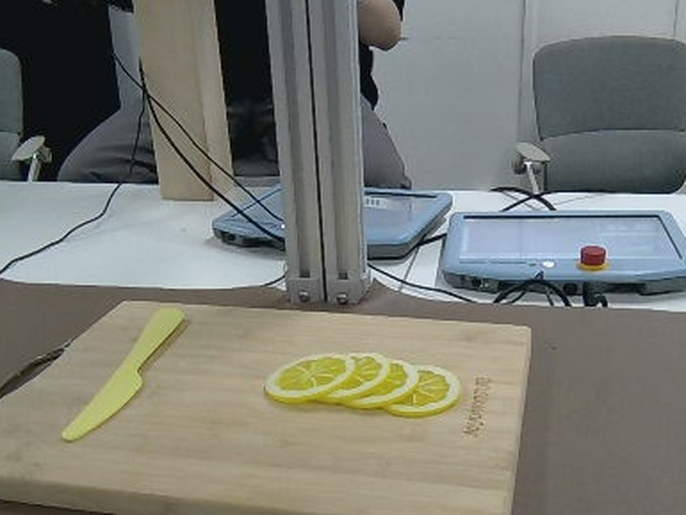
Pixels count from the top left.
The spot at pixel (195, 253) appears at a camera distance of 114.9 cm.
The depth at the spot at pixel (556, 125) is 226.5 cm.
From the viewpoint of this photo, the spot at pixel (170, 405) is 52.1 cm away.
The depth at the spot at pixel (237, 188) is 145.4 cm.
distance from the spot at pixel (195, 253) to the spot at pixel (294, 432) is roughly 69.8 cm
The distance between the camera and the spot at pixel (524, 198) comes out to 128.0 cm.
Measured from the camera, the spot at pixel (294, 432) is 48.2 cm away.
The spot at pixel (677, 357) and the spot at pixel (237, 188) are 99.1 cm apart.
